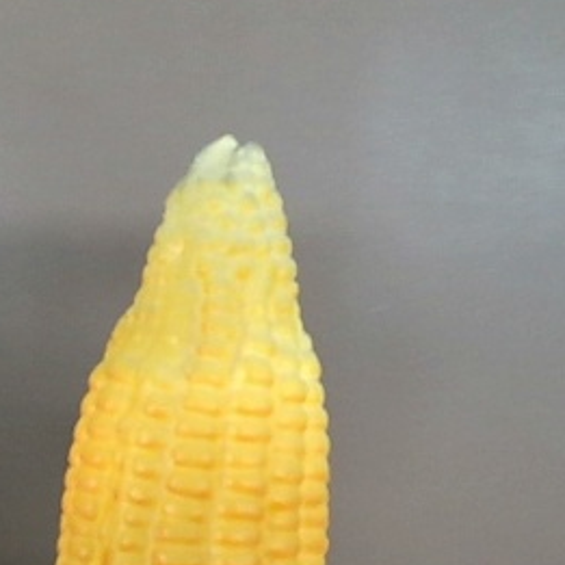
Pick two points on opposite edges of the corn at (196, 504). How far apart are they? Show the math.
Actual size ~ 4.1 cm
Opposite edges: (62, 497), (328, 511)
Apparent size = sqrt((328 - 62)**2 + (511 - 497)**2) = 266 px
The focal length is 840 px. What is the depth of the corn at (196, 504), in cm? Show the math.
Distance = focal length * actual size / apparent size = 840 * 4.1 / 266 = 12.9 cm
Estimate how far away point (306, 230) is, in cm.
40.2
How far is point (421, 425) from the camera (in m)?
0.413
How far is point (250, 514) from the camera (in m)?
0.119
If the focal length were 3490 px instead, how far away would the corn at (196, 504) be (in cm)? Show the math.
Distance = focal length * actual size / apparent size = 3490 * 4.1 / 266 = 53.8 cm
